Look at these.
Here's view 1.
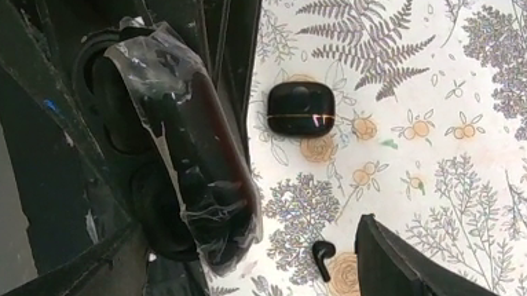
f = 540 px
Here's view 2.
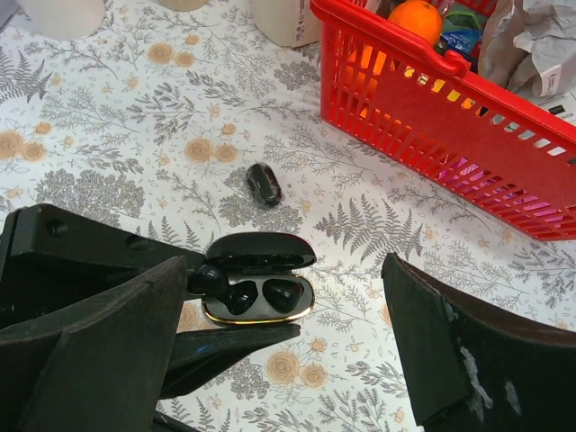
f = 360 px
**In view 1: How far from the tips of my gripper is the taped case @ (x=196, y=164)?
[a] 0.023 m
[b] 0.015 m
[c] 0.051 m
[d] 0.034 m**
d

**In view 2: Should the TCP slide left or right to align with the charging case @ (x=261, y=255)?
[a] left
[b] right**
a

